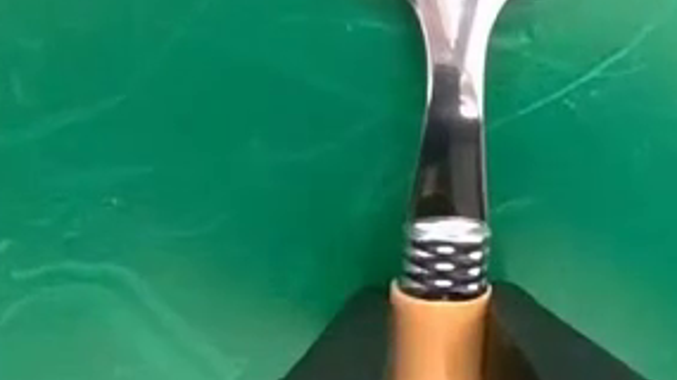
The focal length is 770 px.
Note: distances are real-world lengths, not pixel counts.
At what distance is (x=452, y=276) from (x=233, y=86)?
0.037 metres

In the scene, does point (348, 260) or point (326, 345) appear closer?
point (326, 345)

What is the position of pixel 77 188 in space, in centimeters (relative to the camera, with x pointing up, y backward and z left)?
(0.0, -10.5, 3.5)

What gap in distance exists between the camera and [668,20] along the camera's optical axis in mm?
100

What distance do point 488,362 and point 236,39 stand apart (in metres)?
0.051

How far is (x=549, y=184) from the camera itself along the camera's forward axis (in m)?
0.107

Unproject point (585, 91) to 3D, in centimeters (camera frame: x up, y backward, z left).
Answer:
(1.3, -10.3, -3.3)

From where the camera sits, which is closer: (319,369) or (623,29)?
(319,369)

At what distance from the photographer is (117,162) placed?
104 mm

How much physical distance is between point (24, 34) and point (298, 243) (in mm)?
44

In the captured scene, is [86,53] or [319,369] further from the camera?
[86,53]

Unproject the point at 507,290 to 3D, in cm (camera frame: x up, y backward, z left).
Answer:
(-1.3, -10.1, -2.2)

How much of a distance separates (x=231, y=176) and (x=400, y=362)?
0.109 ft

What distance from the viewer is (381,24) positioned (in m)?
0.099

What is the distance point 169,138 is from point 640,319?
7.3cm

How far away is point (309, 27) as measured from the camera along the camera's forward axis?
9.9cm

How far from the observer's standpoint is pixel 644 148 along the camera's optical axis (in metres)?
0.105

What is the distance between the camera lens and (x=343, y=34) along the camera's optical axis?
0.326 ft

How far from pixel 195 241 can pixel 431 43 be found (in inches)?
1.66

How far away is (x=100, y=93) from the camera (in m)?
0.101

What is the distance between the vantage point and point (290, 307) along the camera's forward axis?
0.365 ft
